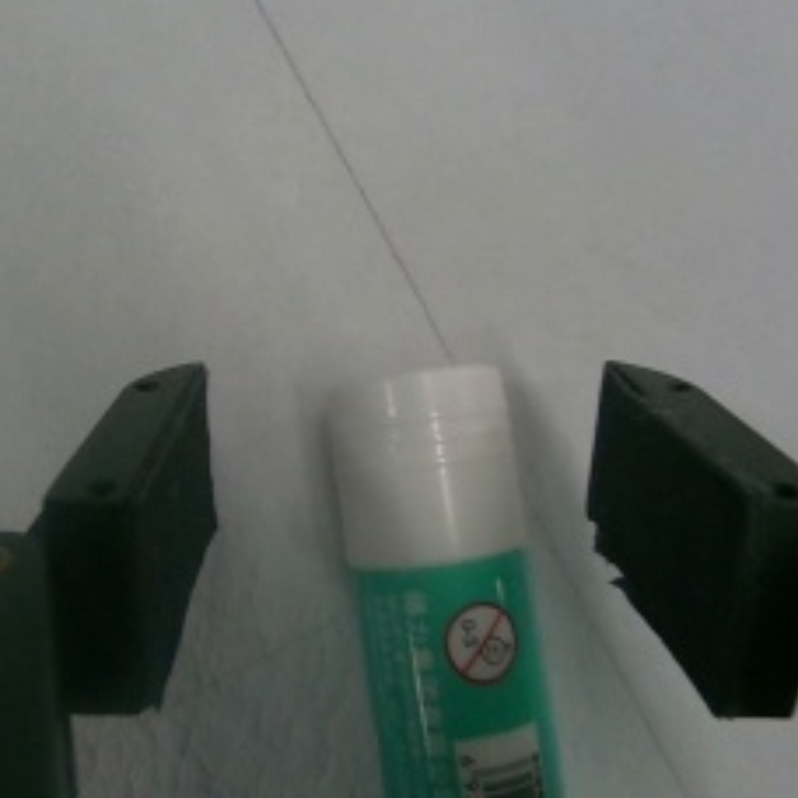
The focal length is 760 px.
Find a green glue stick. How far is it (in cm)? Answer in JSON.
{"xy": [421, 425], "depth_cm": 9.9}
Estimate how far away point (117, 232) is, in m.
0.13
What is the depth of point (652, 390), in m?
0.09
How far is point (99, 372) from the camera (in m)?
0.13
